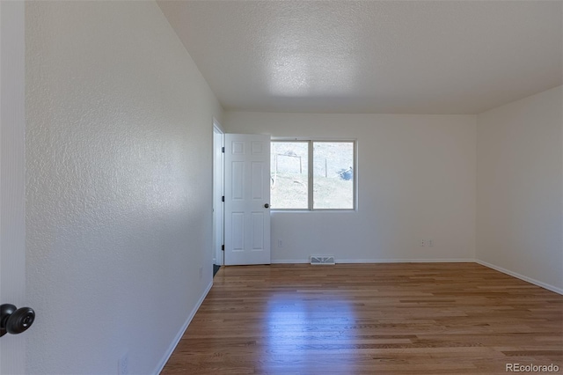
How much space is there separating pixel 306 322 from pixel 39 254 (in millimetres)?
2035

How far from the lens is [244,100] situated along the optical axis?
3.40 meters

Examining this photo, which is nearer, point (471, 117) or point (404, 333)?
point (404, 333)

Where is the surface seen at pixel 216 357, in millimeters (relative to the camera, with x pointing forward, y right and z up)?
(1770, -472, -1244)

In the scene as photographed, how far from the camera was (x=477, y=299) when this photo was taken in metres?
2.69

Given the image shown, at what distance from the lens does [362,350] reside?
1846 millimetres

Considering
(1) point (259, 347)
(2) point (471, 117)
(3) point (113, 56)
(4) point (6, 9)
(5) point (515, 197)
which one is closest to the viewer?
(4) point (6, 9)

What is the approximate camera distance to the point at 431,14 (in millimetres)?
1655

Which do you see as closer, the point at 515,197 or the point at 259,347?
the point at 259,347

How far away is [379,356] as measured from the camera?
1787 millimetres

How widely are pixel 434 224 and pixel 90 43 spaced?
15.3 feet

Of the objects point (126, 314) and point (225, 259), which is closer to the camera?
point (126, 314)

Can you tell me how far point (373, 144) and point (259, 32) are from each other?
2778mm

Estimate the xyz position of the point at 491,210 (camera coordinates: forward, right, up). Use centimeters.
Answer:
(378, 328, -36)

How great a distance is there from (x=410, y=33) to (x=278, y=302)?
2720 mm

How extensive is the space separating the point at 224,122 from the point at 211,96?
35.7 inches

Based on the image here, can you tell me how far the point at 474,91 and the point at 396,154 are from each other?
130 centimetres

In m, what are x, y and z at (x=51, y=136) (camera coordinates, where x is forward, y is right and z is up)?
(0.82, -0.78, 0.17)

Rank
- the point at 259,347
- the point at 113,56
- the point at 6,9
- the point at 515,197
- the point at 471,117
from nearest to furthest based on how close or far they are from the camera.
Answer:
1. the point at 6,9
2. the point at 113,56
3. the point at 259,347
4. the point at 515,197
5. the point at 471,117

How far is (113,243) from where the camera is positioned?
1.15 metres

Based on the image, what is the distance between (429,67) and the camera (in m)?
2.38

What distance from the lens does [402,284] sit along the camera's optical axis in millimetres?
3096

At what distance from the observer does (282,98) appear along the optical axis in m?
3.26
